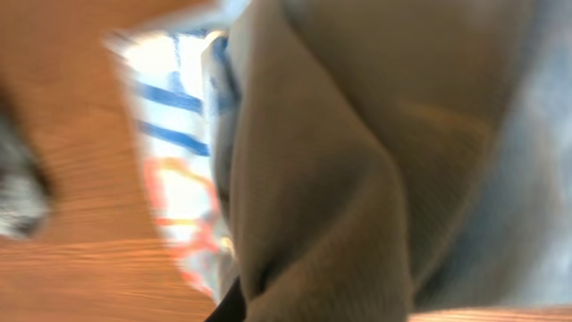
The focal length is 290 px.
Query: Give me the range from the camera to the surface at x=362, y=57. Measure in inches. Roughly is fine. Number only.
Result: 6
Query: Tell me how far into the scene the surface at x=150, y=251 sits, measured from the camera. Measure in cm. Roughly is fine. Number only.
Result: 29
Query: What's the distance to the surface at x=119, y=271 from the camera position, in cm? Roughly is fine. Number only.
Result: 32
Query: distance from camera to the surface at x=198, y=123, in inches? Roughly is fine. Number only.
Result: 8
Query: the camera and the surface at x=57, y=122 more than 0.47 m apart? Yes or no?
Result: no
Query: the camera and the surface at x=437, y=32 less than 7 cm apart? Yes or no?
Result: no
